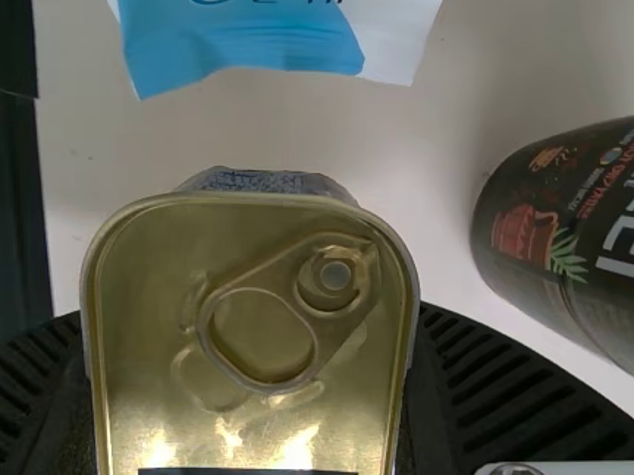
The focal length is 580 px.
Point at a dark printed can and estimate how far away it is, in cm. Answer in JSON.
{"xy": [620, 229], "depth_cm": 12.7}
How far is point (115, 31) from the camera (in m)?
0.166
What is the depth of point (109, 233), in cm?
9.2
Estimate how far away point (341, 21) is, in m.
0.148
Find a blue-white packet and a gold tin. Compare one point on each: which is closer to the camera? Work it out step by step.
Blue-white packet: pixel (339, 2), depth ≈ 14.1 cm
Gold tin: pixel (251, 302), depth ≈ 9.6 cm
Comparison: 9.6 < 14.1
Answer: gold tin
